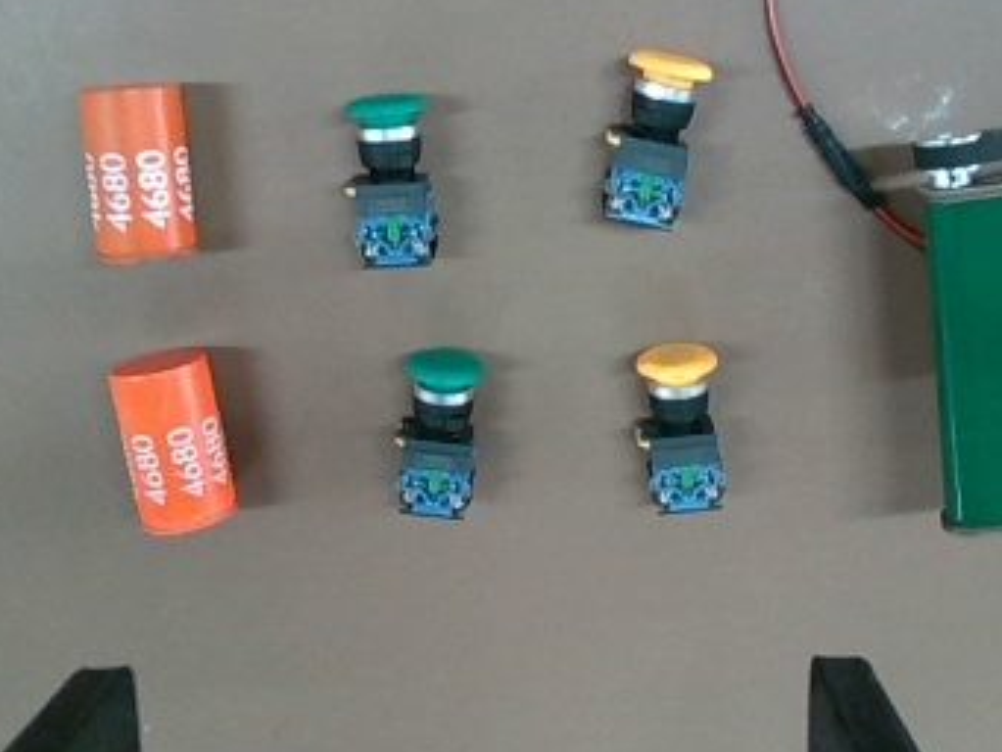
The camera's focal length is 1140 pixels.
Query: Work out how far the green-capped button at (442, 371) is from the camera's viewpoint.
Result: Around 21.4 in
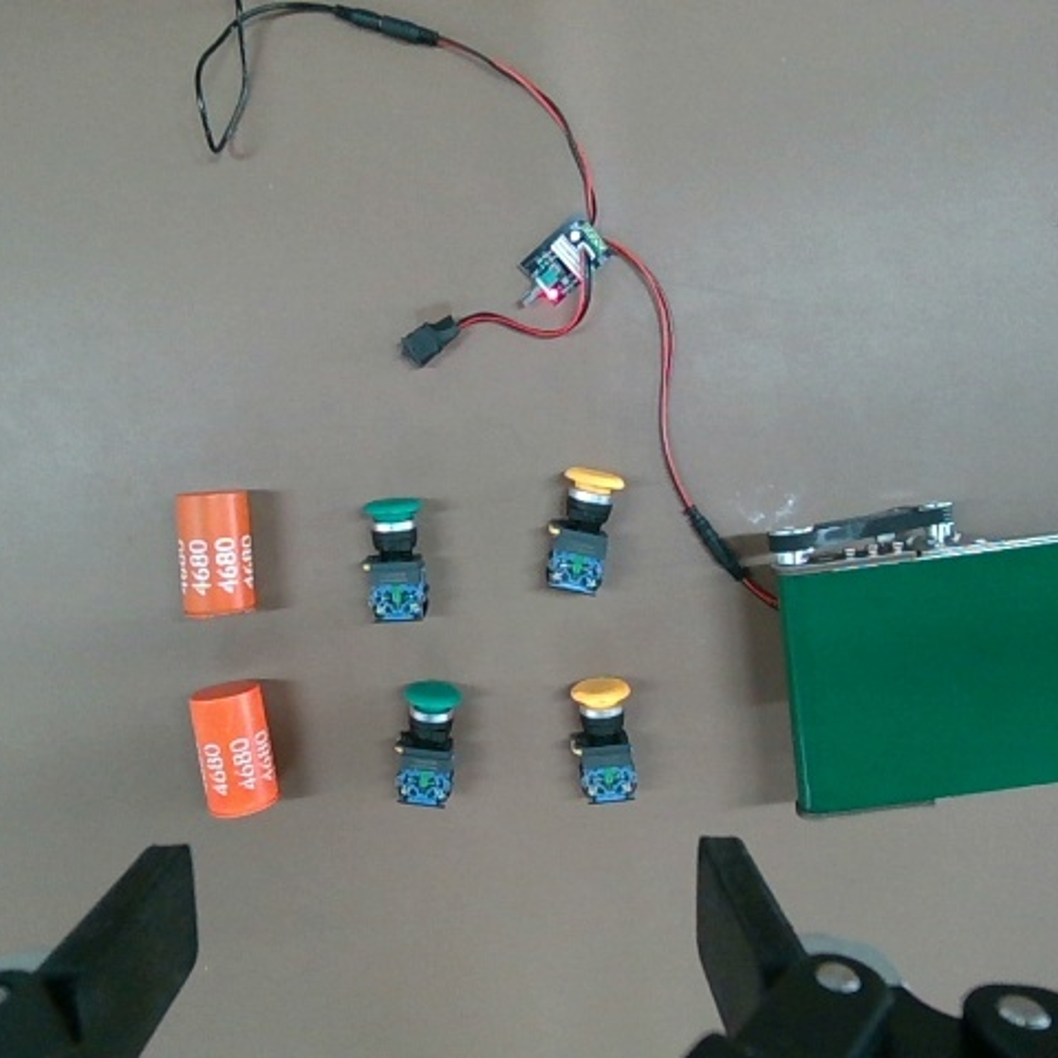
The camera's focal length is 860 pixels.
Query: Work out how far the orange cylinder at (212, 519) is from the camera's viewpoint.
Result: Around 21.2 in
